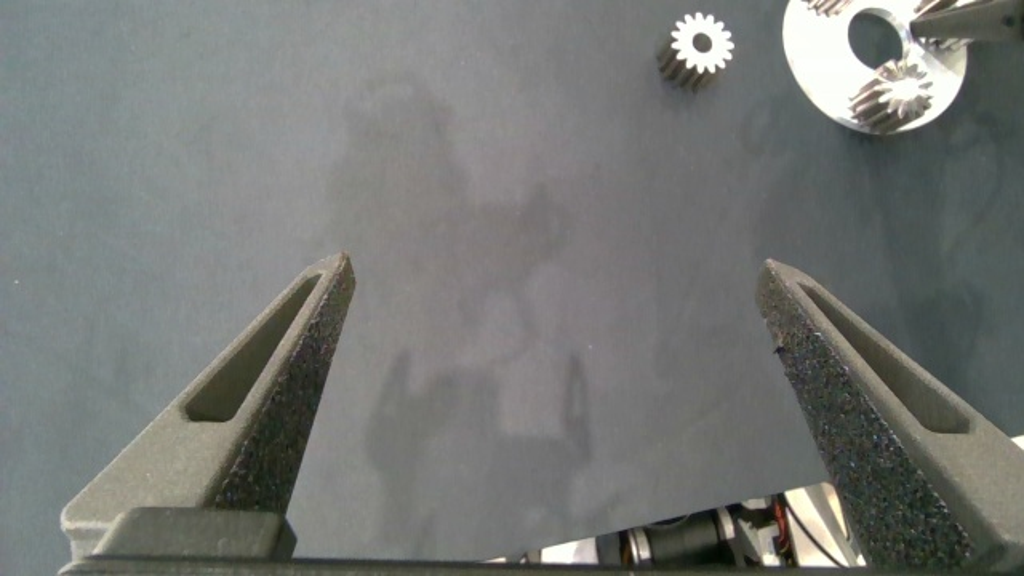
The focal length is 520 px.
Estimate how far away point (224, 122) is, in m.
0.320
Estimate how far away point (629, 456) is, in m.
0.323
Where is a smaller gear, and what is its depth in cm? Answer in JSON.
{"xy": [695, 53], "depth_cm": 33.9}
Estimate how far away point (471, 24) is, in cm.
34.9
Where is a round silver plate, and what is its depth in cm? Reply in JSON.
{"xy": [829, 72], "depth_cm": 37.3}
